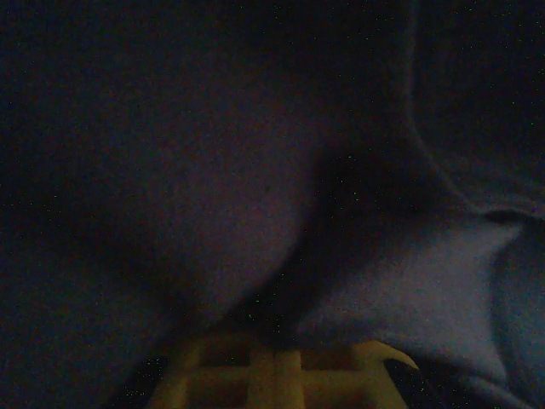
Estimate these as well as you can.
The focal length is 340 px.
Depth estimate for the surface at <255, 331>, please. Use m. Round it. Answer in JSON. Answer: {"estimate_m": 0.07}
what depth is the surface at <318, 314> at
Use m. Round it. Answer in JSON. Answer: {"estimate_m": 0.07}
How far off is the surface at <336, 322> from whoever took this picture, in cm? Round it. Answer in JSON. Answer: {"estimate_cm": 7}
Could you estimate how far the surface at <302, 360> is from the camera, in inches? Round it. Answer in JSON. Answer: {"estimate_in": 3}
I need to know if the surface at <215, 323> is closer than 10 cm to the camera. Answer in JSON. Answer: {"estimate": true}
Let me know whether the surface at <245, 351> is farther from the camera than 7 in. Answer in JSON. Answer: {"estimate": false}
